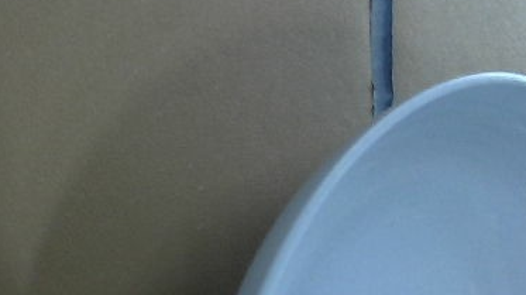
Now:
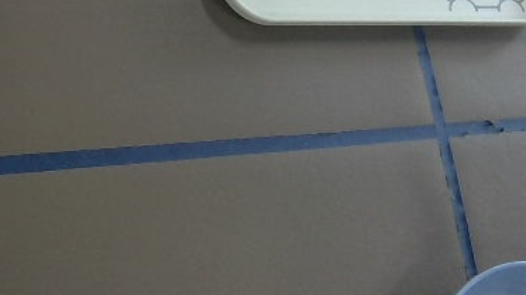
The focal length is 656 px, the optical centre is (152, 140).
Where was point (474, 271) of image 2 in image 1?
[389, 98]
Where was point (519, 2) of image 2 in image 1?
out of view
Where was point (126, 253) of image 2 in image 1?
out of view
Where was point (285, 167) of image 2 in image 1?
out of view
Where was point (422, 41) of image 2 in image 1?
out of view
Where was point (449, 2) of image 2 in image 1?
out of view
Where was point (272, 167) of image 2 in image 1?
out of view
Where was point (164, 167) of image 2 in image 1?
out of view
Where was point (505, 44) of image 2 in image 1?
out of view
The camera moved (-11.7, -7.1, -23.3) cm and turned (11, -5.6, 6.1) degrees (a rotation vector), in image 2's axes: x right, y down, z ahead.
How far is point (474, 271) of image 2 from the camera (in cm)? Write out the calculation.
In image 1: (389, 98)
Lens distortion: small
Without the rotation = (389, 98) rotated by (-11, 5.6, -6.1) degrees = (466, 195)
Disparity in y = 195 - 271 = -76 px
Pixels from centre = 195 - 140 = 55 px
Depth = (focal length × move down - pixels from centre × move ahead) / disparity = (656 × (-7.1) - 55 × (-23.3)) / (-76) = (-4657.6 - (-1281.5)) / (-76) = -3376.1 / (-76) = 44.4 cm
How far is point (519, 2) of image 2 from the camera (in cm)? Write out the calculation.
In image 1: out of view, so can't triangulate
Estimated depth ≈ 50.7 cm
